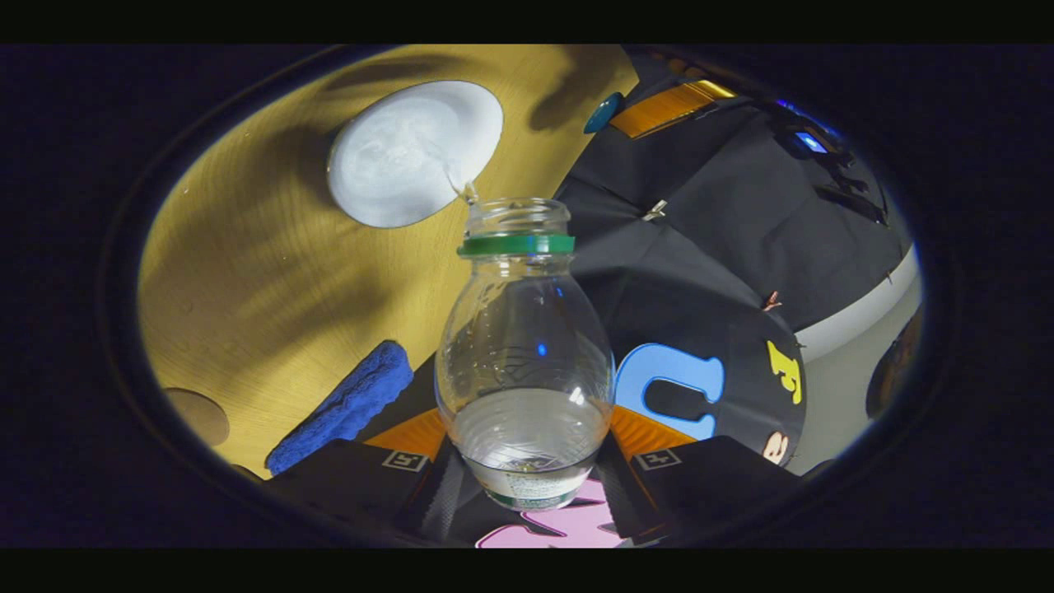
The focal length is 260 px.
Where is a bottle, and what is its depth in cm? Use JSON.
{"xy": [523, 361], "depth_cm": 7.6}
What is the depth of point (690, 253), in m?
0.587
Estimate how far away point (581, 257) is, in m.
0.631
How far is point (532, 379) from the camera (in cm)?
7.6
